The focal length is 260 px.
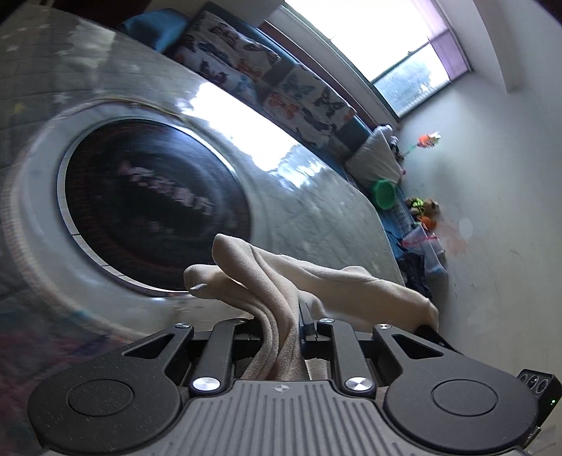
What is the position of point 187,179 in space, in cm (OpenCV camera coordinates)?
(-11.0, -7.8, 28.2)

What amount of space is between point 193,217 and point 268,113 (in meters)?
1.568

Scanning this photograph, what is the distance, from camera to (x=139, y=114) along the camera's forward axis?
26.9cm

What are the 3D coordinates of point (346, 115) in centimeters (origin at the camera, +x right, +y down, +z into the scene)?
(48.8, -100.5, 178.3)

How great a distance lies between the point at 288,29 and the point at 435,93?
199.8 cm

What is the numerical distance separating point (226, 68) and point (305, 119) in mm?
689

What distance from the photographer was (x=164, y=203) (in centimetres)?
24.3

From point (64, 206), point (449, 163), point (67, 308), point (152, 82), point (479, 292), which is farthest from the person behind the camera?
point (449, 163)

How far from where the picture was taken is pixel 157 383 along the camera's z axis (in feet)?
0.184

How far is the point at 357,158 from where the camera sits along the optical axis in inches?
81.01

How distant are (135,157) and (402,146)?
10.108ft

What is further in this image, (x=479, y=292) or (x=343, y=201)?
(x=479, y=292)

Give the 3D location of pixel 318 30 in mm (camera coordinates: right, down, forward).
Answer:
(345, -2088, 1857)

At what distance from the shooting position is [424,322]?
0.677ft

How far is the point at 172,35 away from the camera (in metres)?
0.892

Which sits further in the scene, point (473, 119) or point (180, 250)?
point (473, 119)

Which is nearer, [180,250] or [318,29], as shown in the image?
[180,250]

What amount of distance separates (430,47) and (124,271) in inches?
134.10

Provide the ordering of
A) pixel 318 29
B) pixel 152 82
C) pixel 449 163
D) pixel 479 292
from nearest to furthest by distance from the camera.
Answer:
pixel 152 82 < pixel 479 292 < pixel 318 29 < pixel 449 163

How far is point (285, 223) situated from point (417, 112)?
3238 mm

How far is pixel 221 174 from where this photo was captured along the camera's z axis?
13.05 inches

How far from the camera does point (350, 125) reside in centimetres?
192.9

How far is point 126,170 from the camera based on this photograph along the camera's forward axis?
0.223 m
